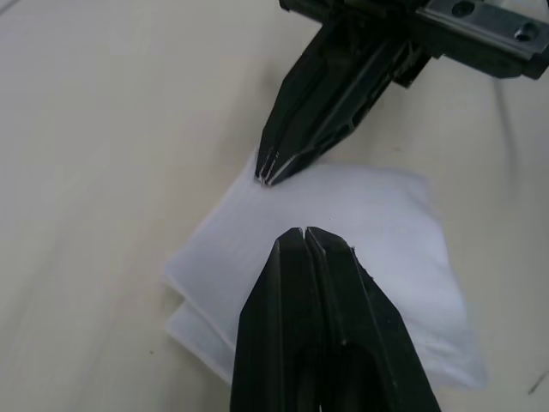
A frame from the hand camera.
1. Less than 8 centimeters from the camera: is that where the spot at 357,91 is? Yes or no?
no
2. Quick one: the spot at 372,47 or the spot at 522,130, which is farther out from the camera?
spot at 522,130
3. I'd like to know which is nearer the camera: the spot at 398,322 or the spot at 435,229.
spot at 398,322
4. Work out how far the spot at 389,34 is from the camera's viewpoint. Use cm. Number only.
12.1
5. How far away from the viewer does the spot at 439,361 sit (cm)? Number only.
10.3
